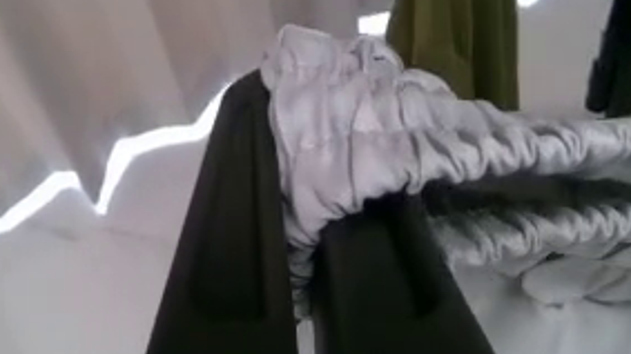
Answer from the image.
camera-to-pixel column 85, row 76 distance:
1.2 metres
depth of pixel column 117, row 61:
1.2 metres
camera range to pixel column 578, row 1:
1.6 metres
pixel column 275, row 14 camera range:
1.3 metres
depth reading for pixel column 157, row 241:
1.3 metres
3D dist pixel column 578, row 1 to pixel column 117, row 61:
1.0 metres
